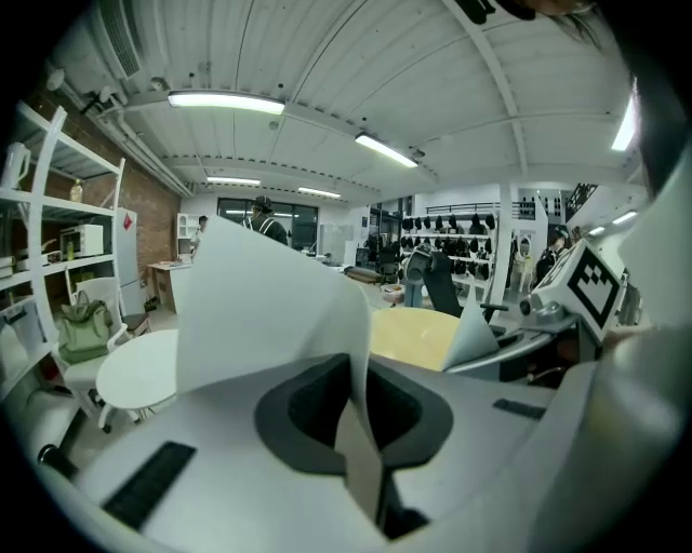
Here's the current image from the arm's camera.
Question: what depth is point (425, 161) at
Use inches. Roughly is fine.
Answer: 106

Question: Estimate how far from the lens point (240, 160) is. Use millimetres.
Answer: 2669

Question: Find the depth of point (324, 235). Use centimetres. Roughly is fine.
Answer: 559

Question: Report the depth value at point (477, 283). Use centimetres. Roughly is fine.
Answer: 240

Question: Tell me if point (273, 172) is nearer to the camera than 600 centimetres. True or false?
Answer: true

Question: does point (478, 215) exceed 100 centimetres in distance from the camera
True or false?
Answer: true

